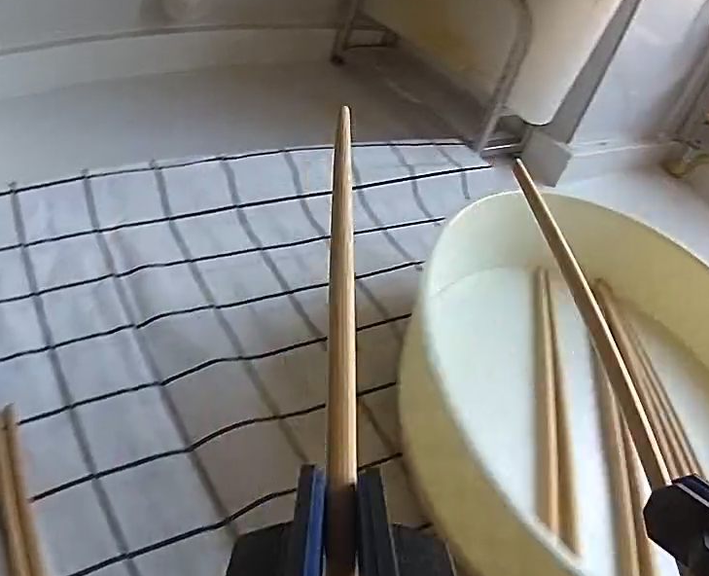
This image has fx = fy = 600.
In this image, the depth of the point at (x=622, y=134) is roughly 61 cm.
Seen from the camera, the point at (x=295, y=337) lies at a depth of 32 cm.
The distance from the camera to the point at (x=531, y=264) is 39 cm.
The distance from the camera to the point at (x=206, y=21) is 51 cm.
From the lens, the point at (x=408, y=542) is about 9 cm away.
